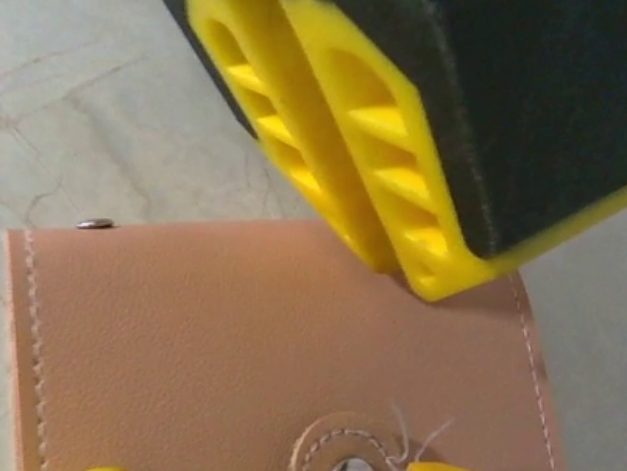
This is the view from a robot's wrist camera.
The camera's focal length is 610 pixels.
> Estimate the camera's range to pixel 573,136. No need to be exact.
Approx. 7 cm.
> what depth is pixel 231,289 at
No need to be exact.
Approx. 11 cm.
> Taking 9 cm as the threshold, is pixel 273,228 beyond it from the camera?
Yep.
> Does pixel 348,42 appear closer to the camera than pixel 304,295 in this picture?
Yep.
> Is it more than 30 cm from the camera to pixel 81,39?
Nope.
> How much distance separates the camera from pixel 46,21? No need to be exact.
Approx. 13 cm.
